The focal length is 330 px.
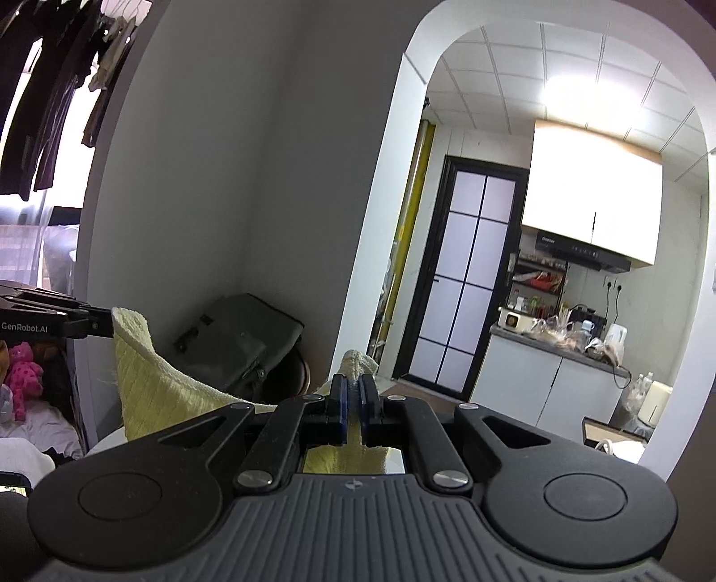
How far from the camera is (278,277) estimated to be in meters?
1.148

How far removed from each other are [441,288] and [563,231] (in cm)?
113.5

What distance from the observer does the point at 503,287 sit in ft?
7.756

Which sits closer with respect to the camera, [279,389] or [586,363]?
[279,389]

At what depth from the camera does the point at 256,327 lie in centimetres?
100.7

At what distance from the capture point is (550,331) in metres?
1.788

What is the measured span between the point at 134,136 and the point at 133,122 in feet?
0.135

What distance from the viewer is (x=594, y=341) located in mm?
1641

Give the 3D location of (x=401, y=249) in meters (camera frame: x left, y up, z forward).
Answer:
(-0.385, 0.444, 2.708)

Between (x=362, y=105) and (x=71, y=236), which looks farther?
(x=71, y=236)

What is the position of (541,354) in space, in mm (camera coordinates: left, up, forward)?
(-1147, -315, 1792)

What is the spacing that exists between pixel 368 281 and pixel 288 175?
47.2cm

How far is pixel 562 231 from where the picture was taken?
1.783 metres

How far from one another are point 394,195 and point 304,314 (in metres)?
0.514

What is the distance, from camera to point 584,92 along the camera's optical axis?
4.058 feet

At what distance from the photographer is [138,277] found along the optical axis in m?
0.868

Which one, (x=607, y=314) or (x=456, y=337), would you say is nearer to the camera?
(x=607, y=314)

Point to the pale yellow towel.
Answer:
(152, 385)
